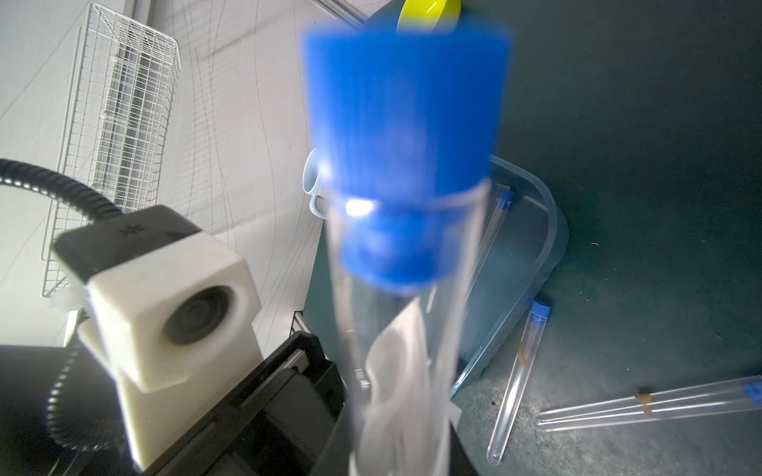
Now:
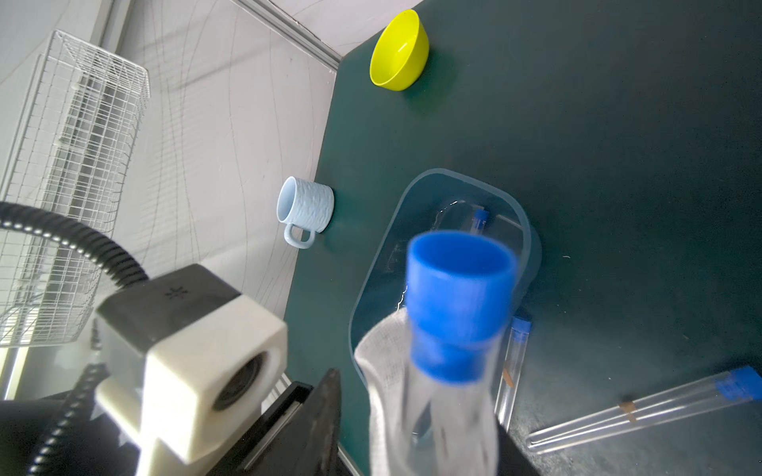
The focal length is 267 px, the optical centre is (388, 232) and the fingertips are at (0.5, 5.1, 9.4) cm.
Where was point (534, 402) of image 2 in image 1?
[547, 383]
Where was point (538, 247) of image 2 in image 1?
[565, 232]
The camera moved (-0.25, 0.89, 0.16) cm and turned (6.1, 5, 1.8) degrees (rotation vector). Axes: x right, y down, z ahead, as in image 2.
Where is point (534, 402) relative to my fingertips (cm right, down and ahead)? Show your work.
In image 1: (547, 383)
Lens distortion: small
Corrected for the turn = (547, 383) rotated by (-6.1, -5, -1.8) degrees = (531, 409)
Parallax in y = 409 − 402 = 7 px, too small to triangulate
Depth ≈ 24.0 cm
Right of the camera ≈ 13.1 cm
Down from the camera ≈ 14.3 cm
Offset = (right, down, depth) − fingertips = (13.1, 14.3, 24.0) − (0.5, 5.1, 9.4) = (12.6, 9.2, 14.6) cm
Between the fingers? no
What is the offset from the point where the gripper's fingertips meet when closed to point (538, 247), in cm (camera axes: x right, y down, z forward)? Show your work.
In image 1: (565, 232)
Lens distortion: small
Corrected for the turn = (565, 232) rotated by (-6.1, -5, -1.8) degrees = (534, 255)
Parallax in y = 255 − 247 = 8 px, too small to triangulate
Depth ≈ 24.1 cm
Right of the camera ≈ 13.5 cm
Down from the camera ≈ 1.2 cm
Offset = (right, down, depth) − fingertips = (13.5, 1.2, 24.1) − (0.5, 5.1, 9.4) = (13.0, -3.9, 14.7) cm
Between the fingers? no
